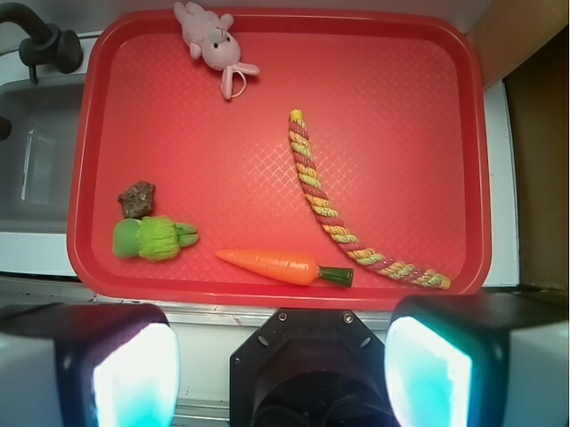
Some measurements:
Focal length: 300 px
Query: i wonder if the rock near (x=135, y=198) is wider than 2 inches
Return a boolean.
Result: false
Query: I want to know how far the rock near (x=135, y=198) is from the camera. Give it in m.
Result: 0.275 metres
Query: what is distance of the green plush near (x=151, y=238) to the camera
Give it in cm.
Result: 26.3 centimetres
